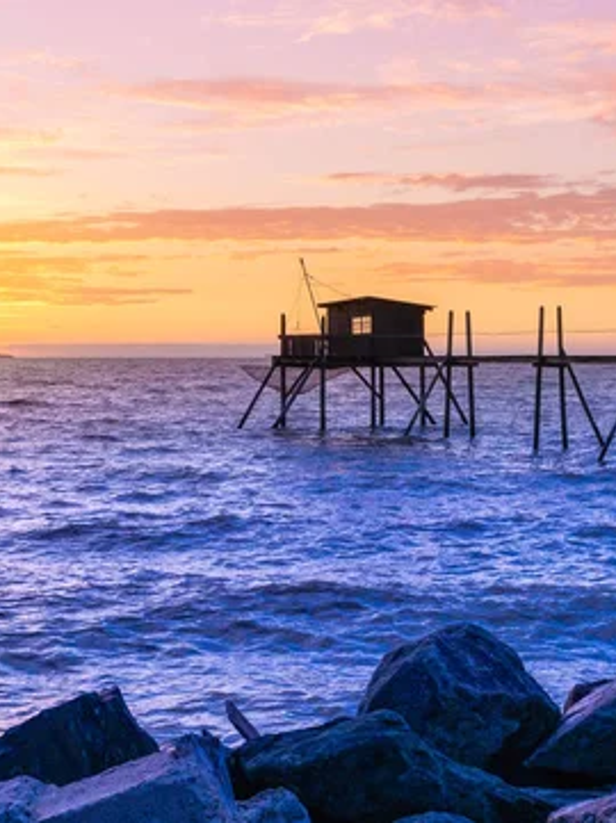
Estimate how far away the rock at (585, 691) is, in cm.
954.7
